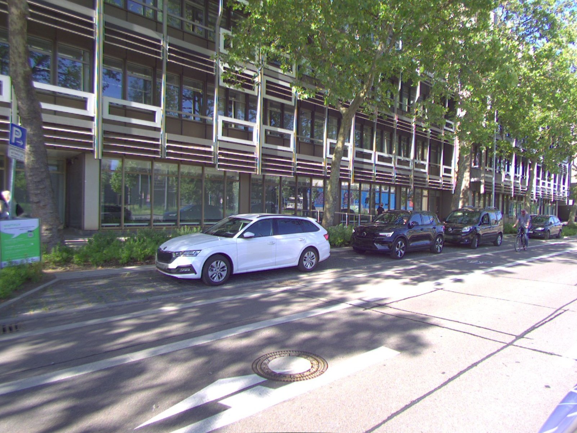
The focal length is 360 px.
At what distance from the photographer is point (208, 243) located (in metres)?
7.60

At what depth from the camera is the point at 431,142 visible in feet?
106

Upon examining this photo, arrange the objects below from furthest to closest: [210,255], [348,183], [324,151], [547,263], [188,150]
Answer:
1. [348,183]
2. [324,151]
3. [188,150]
4. [547,263]
5. [210,255]

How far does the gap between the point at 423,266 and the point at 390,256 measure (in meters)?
1.92

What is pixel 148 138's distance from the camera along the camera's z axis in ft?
52.5

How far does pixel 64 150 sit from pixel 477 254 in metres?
16.3

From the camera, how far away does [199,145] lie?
17427 millimetres

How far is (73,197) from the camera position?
17.0m

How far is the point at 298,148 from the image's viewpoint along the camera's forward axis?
21.7m

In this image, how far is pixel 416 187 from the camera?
30742mm

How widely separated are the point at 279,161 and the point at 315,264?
12.1 metres

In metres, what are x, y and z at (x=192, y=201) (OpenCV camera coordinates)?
(-6.97, -1.07, 26.12)

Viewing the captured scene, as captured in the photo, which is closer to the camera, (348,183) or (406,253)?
(406,253)

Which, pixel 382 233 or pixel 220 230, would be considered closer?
pixel 220 230

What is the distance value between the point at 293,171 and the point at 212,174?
4.75 meters

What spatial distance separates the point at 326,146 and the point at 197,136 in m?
8.00

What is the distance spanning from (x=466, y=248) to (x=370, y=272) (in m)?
7.71

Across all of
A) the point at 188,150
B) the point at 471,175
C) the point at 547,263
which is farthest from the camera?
the point at 471,175

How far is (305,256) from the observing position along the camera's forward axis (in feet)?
30.5

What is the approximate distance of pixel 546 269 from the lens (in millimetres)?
9894

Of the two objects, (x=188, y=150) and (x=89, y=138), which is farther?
(x=188, y=150)

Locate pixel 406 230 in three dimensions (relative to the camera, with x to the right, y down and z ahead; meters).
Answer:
(4.01, 0.45, 12.06)

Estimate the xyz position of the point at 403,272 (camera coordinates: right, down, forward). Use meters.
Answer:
(3.00, 1.42, 9.31)
